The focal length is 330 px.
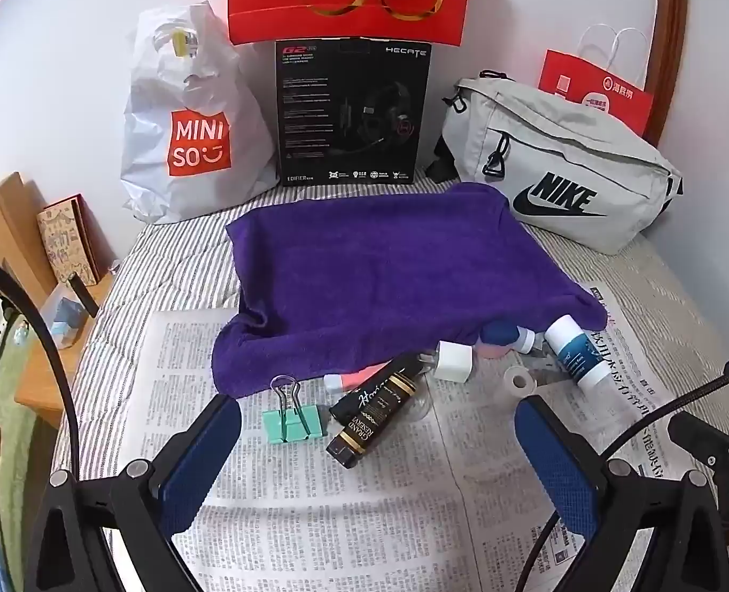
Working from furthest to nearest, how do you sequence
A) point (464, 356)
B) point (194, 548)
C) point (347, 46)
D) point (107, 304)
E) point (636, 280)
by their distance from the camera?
point (636, 280), point (347, 46), point (107, 304), point (464, 356), point (194, 548)

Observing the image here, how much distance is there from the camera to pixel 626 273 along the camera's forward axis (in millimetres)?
388

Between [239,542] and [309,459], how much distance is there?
83mm

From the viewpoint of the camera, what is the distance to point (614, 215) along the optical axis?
1.205 ft

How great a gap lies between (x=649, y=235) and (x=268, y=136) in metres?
0.839

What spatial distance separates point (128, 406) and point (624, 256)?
2.302 ft

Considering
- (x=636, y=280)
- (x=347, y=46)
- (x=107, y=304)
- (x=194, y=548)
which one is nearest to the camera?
(x=194, y=548)

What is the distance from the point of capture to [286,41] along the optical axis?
0.323m

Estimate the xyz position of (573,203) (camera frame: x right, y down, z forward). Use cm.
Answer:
(29.4, -13.4, 38.5)

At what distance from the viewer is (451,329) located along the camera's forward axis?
27.0cm

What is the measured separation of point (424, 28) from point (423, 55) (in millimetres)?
41

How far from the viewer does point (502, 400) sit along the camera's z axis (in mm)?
254

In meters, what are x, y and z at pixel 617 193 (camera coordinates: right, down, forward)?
(0.360, -0.152, 0.351)

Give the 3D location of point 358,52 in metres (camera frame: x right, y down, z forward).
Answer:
(-0.011, -0.322, 0.347)

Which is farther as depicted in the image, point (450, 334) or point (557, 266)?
point (557, 266)

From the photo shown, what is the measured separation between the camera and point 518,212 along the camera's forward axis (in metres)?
0.431

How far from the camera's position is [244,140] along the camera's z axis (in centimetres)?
37.2

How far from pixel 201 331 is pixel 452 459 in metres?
0.253

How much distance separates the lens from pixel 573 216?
1.302ft

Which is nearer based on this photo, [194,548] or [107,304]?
[194,548]

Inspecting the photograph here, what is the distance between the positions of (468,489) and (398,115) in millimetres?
460

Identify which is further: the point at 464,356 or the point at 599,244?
the point at 599,244

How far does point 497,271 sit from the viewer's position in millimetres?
361
